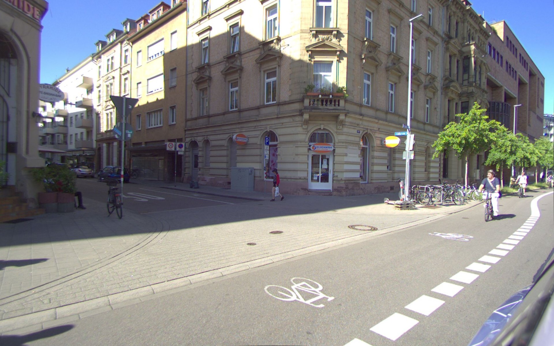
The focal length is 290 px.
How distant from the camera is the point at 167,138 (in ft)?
84.8

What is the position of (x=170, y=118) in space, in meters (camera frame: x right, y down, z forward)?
(-9.28, -4.41, 25.78)

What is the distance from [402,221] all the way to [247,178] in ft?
35.8

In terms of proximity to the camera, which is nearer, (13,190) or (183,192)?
(13,190)

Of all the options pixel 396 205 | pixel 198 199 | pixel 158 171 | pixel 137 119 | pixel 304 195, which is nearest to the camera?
pixel 396 205

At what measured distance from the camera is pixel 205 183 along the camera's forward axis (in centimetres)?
2192

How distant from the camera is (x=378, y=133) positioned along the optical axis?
1828cm

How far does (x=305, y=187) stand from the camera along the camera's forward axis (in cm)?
1614

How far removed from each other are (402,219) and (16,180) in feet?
38.7

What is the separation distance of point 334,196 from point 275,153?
476 cm

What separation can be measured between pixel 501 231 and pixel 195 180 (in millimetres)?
20302

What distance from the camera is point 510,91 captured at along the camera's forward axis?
41549 millimetres

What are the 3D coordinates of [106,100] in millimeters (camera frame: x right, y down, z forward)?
(-20375, -8098, 34982)

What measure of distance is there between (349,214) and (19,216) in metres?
9.89

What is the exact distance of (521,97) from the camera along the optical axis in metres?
43.9

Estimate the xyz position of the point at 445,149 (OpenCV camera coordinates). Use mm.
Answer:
(13162, -1521, 21914)

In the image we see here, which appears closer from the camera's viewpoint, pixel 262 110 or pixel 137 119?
pixel 262 110

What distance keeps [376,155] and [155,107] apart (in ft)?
67.7

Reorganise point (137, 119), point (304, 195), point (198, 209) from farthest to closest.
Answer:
1. point (137, 119)
2. point (304, 195)
3. point (198, 209)

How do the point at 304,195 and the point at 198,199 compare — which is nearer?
the point at 198,199

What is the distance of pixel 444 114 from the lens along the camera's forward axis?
81.7 feet

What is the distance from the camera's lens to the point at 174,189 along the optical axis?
19727mm

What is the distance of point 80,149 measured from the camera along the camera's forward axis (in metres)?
38.4
